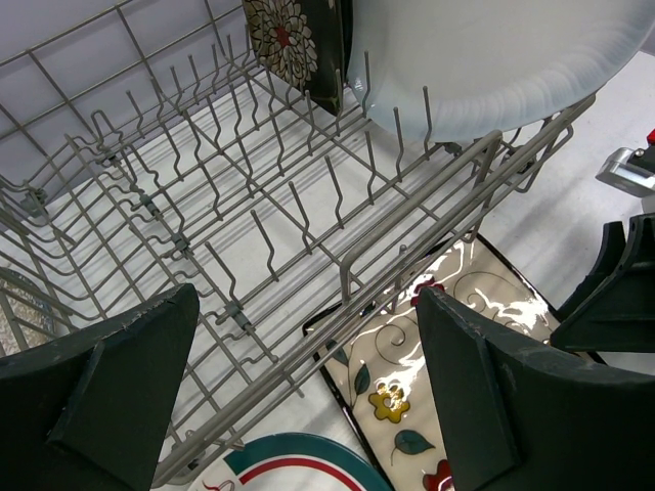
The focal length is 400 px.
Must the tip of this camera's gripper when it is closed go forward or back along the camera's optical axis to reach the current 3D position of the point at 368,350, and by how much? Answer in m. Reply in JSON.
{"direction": "forward", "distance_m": 0.227}

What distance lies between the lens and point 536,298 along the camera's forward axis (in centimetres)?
38.1

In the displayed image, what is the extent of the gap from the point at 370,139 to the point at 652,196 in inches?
11.47

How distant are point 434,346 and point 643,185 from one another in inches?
11.82

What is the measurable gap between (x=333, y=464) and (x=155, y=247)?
30.2 centimetres

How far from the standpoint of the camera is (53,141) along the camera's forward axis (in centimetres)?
50.5

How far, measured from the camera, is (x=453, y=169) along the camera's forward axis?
226 millimetres

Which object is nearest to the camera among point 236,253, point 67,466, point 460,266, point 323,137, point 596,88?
point 67,466

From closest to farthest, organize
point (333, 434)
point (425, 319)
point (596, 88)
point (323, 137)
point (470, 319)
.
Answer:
point (470, 319) → point (425, 319) → point (596, 88) → point (333, 434) → point (323, 137)

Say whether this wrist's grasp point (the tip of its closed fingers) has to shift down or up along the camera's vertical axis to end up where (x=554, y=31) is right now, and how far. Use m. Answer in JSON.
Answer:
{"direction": "up", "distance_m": 0.188}

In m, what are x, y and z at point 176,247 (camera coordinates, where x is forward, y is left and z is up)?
(0.440, 0.157, 0.003)

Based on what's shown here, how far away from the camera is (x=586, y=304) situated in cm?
31.5

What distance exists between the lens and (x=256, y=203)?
47.8 centimetres

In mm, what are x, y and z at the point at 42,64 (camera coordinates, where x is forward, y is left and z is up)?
(450, 314, 209)

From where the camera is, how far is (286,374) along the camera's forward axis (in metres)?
0.250

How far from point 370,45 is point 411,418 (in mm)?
384

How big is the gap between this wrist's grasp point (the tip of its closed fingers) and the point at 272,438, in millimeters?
243

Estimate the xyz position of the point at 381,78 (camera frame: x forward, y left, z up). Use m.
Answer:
(0.459, -0.070, 0.196)

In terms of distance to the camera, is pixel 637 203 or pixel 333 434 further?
pixel 637 203

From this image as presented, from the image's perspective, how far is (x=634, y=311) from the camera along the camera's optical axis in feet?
0.984

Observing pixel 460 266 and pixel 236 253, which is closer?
pixel 460 266

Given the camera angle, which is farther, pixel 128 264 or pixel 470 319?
pixel 128 264

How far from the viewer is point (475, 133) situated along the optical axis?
0.389m

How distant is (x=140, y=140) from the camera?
21.92 inches

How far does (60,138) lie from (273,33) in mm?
304

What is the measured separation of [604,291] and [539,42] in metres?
0.205

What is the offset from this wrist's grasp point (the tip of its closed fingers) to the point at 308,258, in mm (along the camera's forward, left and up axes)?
(289, 7, 7)
